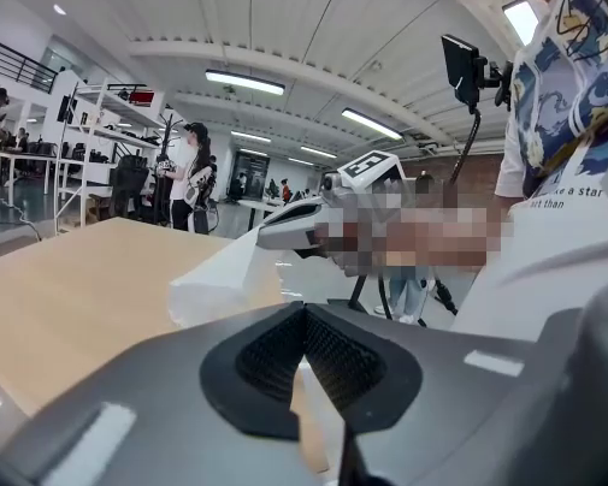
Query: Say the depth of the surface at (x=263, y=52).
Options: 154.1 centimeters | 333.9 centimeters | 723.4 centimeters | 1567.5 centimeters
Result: 154.1 centimeters
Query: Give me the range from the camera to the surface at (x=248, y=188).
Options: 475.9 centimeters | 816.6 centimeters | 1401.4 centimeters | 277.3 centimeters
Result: 475.9 centimeters
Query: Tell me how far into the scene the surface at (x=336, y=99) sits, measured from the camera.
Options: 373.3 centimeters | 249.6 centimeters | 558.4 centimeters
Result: 249.6 centimeters
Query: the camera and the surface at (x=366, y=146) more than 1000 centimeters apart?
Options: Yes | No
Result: No
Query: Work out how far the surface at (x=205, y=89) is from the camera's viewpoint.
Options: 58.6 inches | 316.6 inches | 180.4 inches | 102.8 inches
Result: 102.8 inches
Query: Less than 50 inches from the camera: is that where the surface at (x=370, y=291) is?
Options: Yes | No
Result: No
